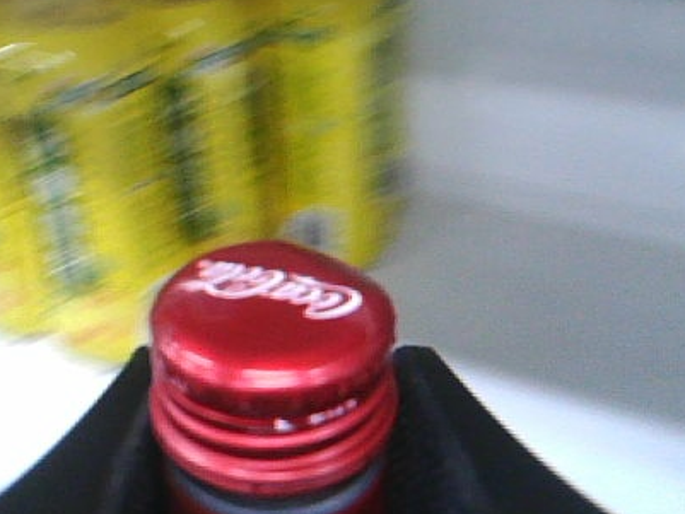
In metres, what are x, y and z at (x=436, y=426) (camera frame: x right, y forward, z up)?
(0.010, 0.091, -0.018)

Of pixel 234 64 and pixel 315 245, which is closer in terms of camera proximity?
pixel 234 64

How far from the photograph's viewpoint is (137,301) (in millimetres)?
395

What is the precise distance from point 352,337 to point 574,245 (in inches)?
18.89

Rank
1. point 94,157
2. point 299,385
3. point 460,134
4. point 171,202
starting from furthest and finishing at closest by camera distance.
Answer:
point 460,134 > point 171,202 > point 94,157 > point 299,385

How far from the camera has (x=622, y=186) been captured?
20.62 inches

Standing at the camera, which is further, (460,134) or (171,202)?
(460,134)

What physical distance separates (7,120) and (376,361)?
1.038ft

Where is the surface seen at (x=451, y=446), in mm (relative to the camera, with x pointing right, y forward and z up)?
(11, 87, -19)

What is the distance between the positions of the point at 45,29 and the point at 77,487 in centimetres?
31.0

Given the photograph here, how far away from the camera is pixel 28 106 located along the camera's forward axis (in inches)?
13.90

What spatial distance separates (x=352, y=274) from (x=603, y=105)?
1.430 feet

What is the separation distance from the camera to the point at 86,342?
0.402m

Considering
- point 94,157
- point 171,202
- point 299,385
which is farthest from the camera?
point 171,202

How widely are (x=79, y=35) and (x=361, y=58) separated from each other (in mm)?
149

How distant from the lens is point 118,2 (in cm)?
37.1

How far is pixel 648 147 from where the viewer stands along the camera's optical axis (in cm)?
50.5

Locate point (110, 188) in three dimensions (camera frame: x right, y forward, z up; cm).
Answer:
(-10.2, 36.3, 3.0)

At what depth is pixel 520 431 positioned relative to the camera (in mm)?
399

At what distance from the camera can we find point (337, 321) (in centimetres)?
9.3

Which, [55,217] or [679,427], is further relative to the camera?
[679,427]

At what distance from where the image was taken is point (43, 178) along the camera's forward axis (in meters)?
0.364
